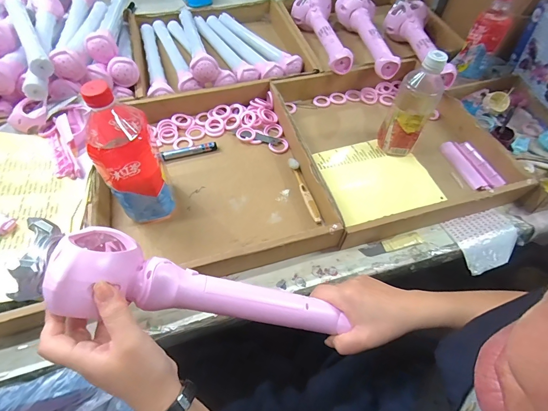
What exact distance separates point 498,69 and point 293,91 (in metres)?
0.476

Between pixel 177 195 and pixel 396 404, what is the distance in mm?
428

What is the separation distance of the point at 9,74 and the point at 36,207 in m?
0.251

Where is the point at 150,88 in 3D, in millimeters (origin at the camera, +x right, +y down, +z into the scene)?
(-251, -237, 638)

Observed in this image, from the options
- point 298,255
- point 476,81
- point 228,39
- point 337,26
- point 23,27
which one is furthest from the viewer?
point 337,26

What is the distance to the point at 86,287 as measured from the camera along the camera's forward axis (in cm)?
26.3

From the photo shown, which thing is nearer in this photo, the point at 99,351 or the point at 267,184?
the point at 99,351

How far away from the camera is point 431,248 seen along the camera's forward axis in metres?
0.500

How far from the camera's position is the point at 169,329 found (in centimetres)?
41.7

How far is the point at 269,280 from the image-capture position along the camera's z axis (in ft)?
1.521

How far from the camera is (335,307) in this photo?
0.365 metres

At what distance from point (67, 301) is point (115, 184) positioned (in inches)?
7.79

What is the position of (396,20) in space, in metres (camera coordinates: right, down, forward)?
(0.307, -0.466, 0.789)

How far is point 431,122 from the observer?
0.668m

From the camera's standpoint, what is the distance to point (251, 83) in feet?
2.095

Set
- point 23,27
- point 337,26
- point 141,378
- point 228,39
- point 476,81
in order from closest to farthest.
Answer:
point 141,378
point 23,27
point 476,81
point 228,39
point 337,26

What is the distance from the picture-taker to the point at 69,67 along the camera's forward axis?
540 millimetres

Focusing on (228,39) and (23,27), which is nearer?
(23,27)

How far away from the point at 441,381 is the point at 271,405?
0.255 m

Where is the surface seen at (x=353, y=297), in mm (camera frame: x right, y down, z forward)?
(90, 104, 356)

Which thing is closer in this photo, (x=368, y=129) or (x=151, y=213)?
(x=151, y=213)

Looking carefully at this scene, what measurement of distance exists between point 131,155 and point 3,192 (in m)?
0.248

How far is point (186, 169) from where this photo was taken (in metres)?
0.567
